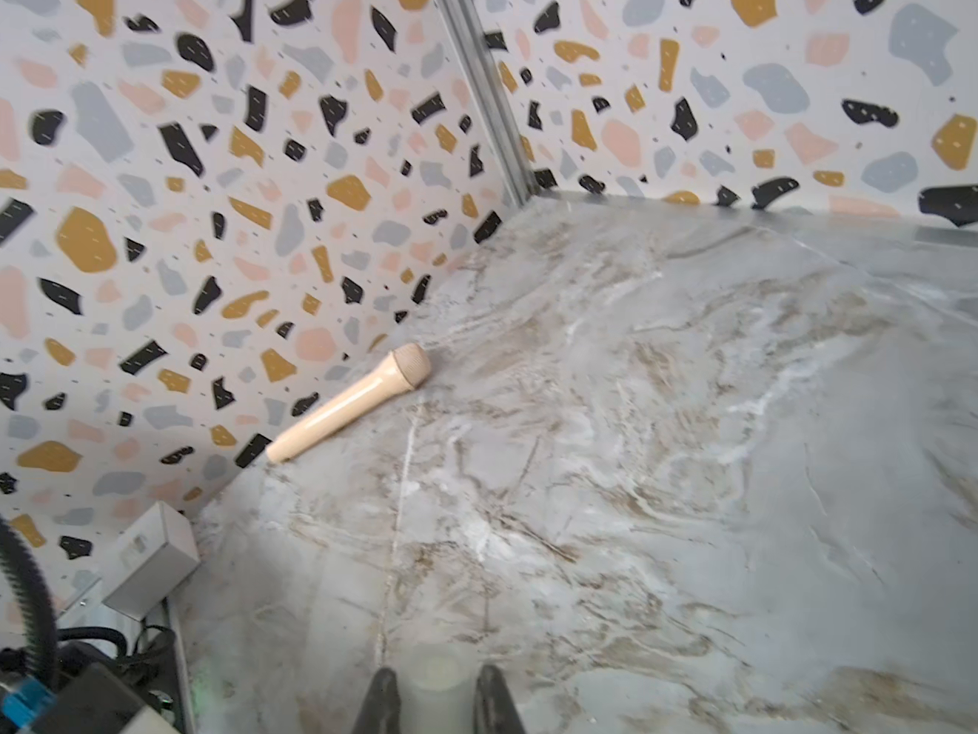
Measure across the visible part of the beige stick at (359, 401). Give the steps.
True size ≈ 23.1 cm
Edge pixels: (279, 462), (425, 353)
Size in pixels = sqrt((425 - 279)^2 + (462 - 353)^2) = 182 px
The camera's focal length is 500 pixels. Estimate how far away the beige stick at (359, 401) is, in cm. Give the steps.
Depth = focal length * true size / size in pixels = 500 * 23.1 / 182 = 63.5 cm
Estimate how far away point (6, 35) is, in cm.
48.3
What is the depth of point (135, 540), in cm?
59.4
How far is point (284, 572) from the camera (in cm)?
51.7
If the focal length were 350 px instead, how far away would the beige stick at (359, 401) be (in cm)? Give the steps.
Depth = focal length * true size / size in pixels = 350 * 23.1 / 182 = 44.4 cm
